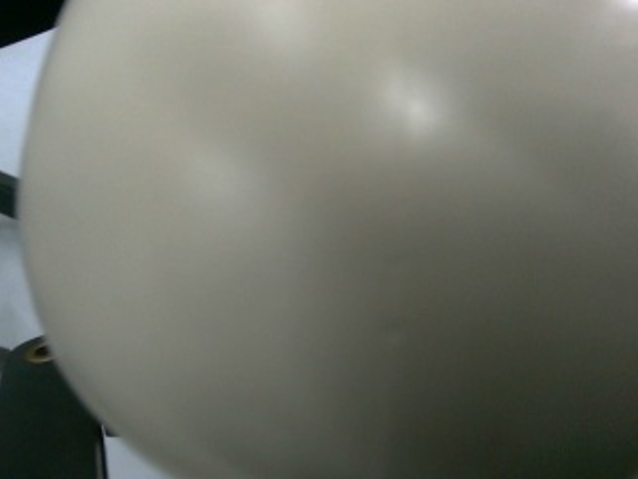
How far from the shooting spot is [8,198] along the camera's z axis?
208mm

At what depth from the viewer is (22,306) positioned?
20.4 cm

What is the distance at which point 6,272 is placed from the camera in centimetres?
21.4

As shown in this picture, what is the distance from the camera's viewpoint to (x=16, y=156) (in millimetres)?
264

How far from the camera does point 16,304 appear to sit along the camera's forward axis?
0.204 metres
